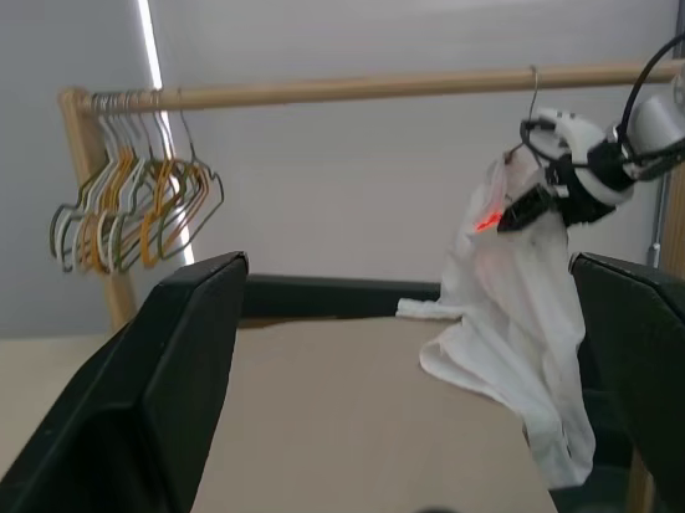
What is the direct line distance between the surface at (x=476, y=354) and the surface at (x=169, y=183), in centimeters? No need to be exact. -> Best guess: 45cm.
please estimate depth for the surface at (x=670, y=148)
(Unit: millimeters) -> Around 356mm.
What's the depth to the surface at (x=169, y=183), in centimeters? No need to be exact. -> 67cm from the camera.
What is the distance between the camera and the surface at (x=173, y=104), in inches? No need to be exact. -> 25in or so.
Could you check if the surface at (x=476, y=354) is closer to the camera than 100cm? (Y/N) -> Y
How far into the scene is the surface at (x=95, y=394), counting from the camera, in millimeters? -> Estimated at 62mm.
